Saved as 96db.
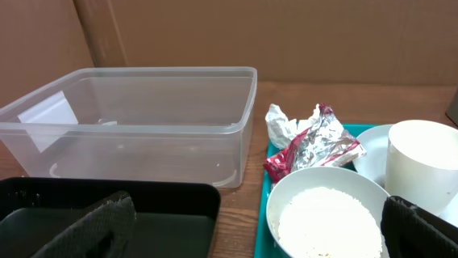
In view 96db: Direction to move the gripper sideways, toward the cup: right.
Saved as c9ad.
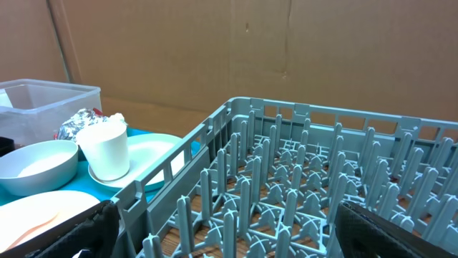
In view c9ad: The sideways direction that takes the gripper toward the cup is left.
